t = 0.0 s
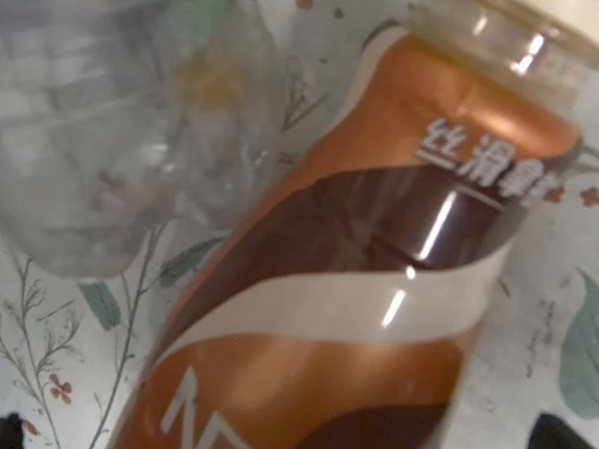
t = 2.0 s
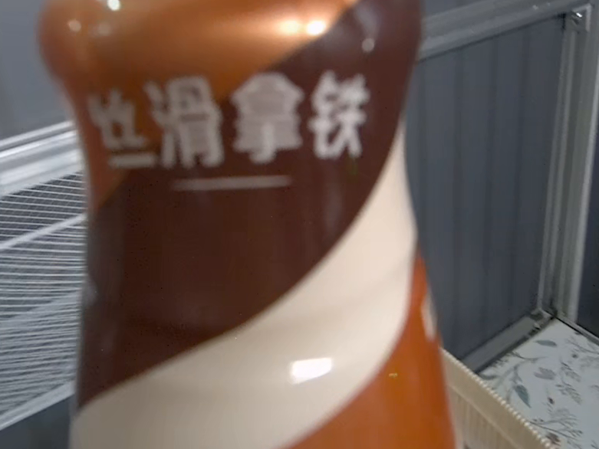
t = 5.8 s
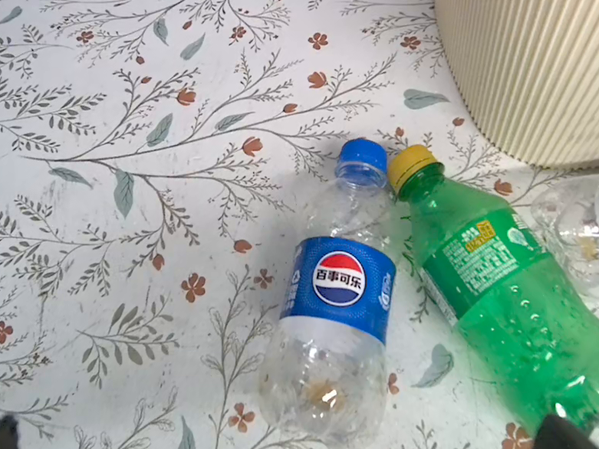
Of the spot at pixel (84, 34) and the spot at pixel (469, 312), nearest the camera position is the spot at pixel (469, 312).
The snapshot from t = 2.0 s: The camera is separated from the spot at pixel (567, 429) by 678mm.
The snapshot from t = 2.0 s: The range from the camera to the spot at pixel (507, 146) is 674mm.
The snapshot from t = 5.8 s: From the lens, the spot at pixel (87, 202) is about 370mm away.
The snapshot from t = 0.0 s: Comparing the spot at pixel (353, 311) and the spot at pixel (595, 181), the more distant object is the spot at pixel (595, 181).
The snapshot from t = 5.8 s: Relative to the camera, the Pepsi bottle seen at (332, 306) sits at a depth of 262mm.
